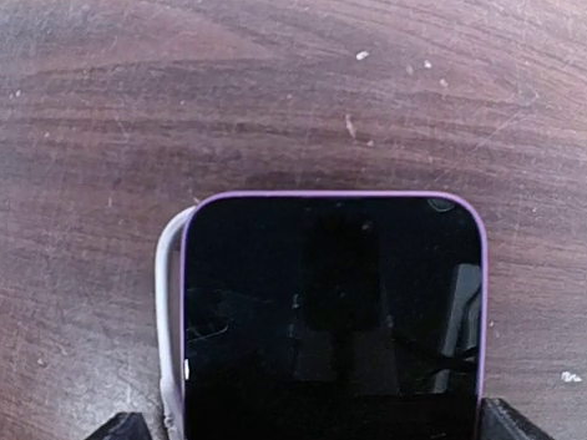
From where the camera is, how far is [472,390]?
3.51 inches

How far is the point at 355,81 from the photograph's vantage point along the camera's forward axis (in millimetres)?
123

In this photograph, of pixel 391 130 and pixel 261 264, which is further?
pixel 391 130

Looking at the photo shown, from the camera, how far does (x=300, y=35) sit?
0.412 feet

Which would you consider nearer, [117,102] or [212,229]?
[212,229]

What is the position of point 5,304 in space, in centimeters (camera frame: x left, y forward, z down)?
(9.1, 11.1, 2.7)

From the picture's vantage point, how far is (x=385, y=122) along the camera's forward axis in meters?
0.121

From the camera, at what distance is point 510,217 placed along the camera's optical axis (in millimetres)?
118

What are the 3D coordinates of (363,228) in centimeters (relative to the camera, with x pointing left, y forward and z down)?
(-1.6, 9.5, 0.2)

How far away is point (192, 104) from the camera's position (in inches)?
4.77

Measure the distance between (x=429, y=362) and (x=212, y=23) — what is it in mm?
118

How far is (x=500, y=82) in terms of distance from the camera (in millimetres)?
125

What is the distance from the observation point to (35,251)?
0.113 m

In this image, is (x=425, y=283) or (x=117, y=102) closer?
(x=425, y=283)

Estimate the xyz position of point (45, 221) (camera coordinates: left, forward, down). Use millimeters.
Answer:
(76, 115, 1)

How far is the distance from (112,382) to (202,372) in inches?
1.43

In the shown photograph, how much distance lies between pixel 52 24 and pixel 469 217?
0.150 meters

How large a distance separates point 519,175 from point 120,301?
126mm

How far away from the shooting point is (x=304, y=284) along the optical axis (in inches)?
3.71

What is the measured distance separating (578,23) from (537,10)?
0.021m

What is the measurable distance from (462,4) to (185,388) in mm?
150
